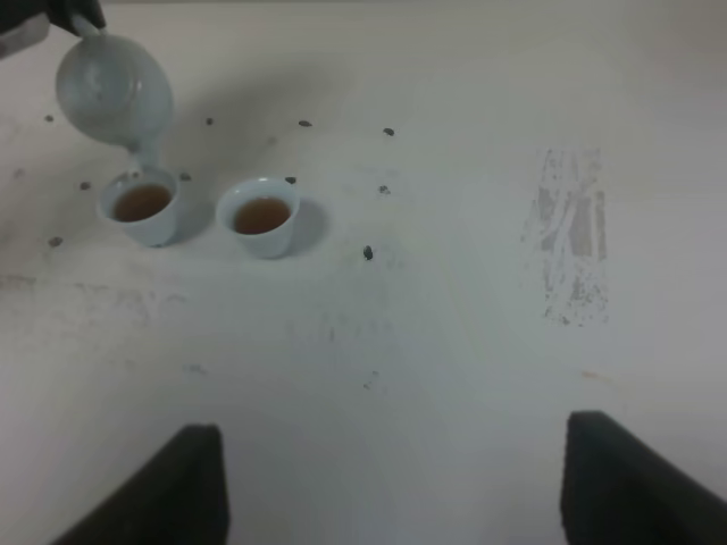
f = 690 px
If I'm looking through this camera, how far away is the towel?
I can't see the towel here.

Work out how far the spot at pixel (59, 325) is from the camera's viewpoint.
about 18.5 inches

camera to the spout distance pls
about 20.8 inches

